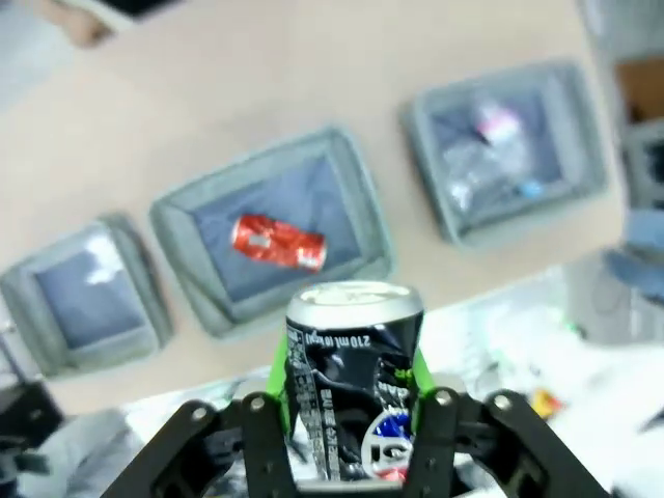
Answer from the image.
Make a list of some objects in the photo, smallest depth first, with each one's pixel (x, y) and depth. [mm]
- gray plastic bin: [552, 104]; 500 mm
- red crushed can: [260, 238]; 503 mm
- gray plastic bin: [320, 182]; 527 mm
- gray plastic bin: [89, 301]; 563 mm
- gray plastic bin: [644, 143]; 1205 mm

